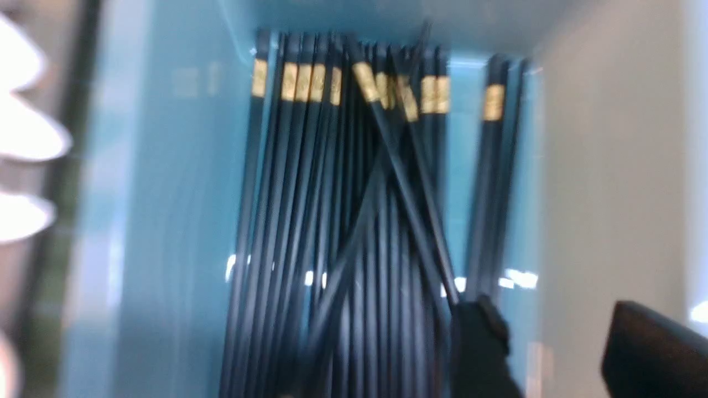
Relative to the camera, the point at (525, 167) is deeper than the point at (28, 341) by 0.051 m.
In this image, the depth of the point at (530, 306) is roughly 0.251 m.
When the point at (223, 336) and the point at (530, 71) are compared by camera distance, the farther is the point at (530, 71).
